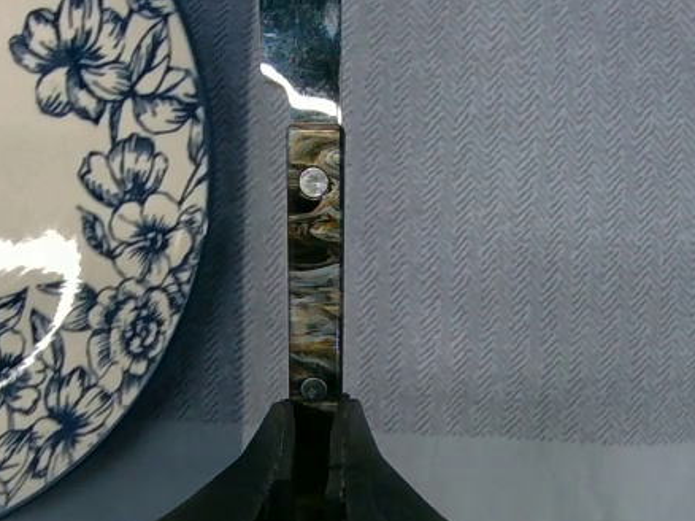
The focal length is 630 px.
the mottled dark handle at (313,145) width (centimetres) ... 1.1
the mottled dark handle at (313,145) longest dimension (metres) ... 0.059
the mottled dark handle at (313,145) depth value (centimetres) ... 13.0
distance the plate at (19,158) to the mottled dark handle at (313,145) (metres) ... 0.104
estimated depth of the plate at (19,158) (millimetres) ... 182
